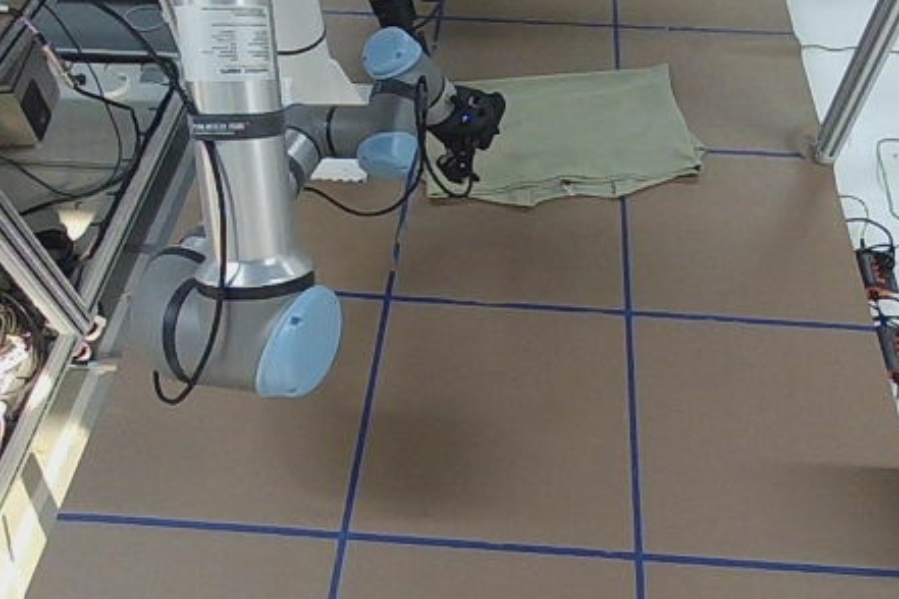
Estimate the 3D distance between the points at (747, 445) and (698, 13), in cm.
109.6
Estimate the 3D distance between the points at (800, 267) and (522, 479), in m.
0.624
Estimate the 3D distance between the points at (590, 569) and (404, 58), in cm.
72.6
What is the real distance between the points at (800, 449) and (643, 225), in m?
0.476
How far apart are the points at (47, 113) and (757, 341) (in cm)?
244.5
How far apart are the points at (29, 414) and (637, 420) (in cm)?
160.9
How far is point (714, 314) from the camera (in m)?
1.234
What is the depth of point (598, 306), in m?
1.245
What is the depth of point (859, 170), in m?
1.577
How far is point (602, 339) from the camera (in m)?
1.207
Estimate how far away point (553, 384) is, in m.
1.157
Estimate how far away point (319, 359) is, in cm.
77.8
